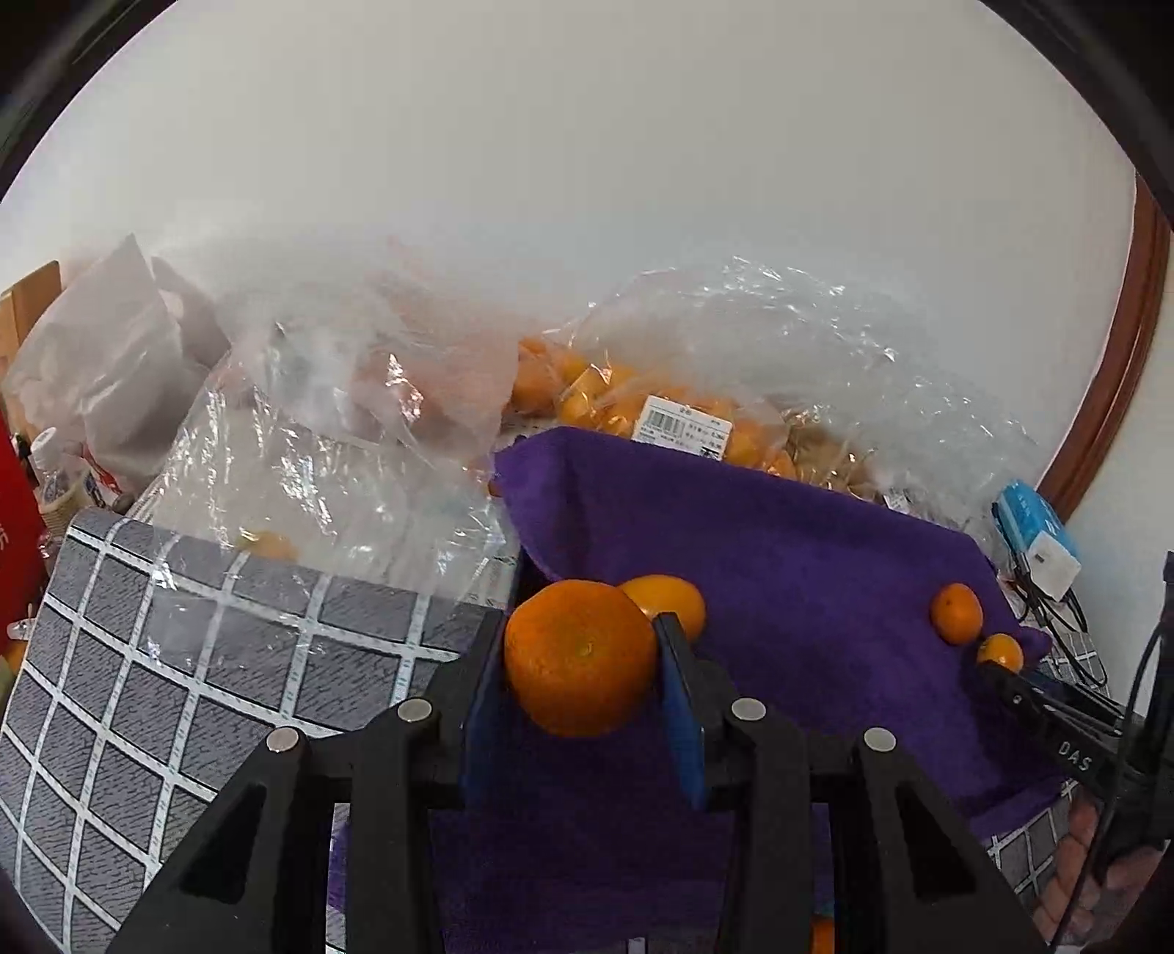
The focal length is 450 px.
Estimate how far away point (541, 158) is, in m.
0.26
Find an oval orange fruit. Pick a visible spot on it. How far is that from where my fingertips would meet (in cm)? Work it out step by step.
Where the fingertips would meet: pixel (578, 627), depth: about 13.1 cm
Oval orange fruit: pixel (672, 594), depth: about 16.6 cm
Ahead = object depth - fingertip depth = 16.6 - 13.1 = 3.5 cm
Right of the fingertips: about 3.5 cm
Down from the fingertips: about -0.3 cm
Distance = sqrt(ahead^2 + right^2 + down^2) = sqrt(3.5^2 + 3.5^2 + (-0.3)^2) = 5.0 cm
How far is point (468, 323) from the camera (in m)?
0.26
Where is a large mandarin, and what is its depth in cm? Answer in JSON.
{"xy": [580, 656], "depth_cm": 9.7}
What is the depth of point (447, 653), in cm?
15.9
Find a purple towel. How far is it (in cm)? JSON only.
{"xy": [771, 557], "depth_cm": 23.6}
